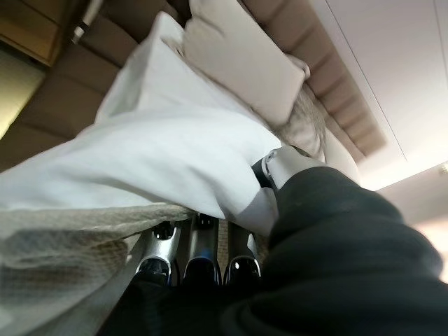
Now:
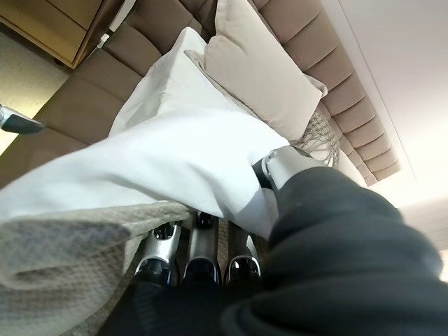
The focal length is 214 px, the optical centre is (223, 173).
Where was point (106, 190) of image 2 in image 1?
moved
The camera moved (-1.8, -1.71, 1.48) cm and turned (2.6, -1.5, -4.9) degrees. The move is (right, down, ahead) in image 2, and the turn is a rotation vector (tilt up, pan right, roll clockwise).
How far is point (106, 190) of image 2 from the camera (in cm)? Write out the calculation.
Same point in image 1: it moved, so can't triangulate
Depth ~ 7.9 cm
